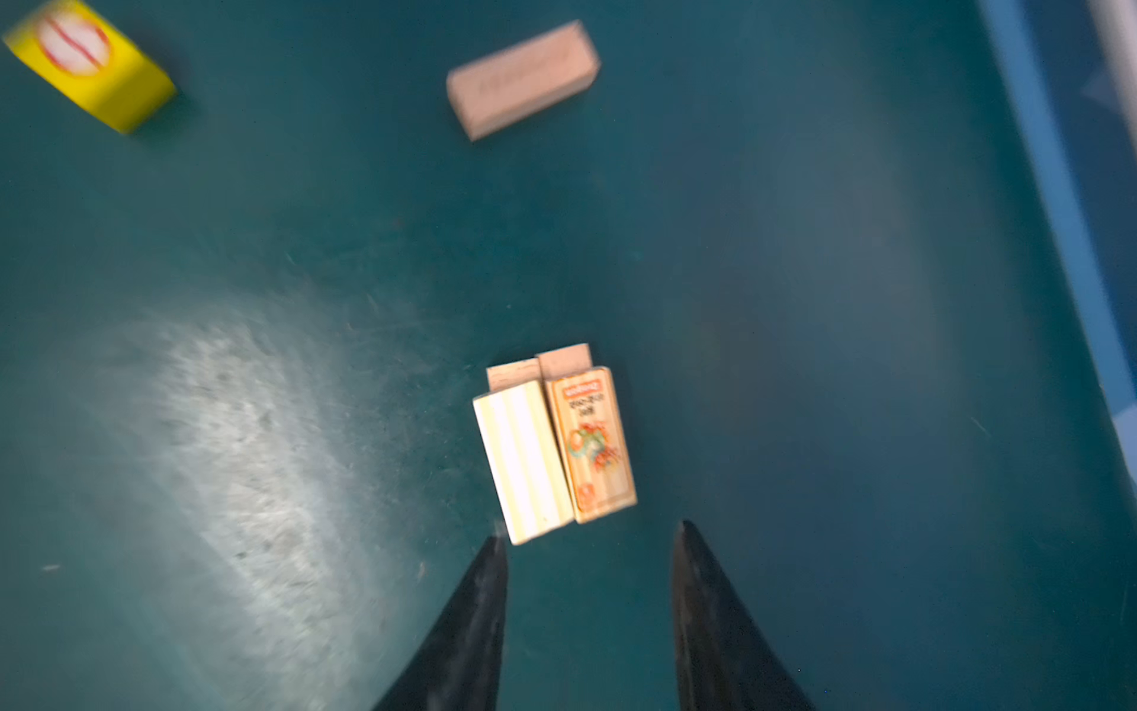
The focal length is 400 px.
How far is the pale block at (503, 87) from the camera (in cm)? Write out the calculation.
Real size ≈ 8.0 cm
Edge pixels: (454, 109), (593, 47)
Size in the image = sqrt((593 - 454)^2 + (109 - 47)^2) = 152 px
Distance from the camera = focal length * real size / size in the image = 400 * 8.0 / 152 = 21.1 cm
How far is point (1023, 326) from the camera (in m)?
0.296
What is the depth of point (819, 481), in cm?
24.2
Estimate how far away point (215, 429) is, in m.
0.169
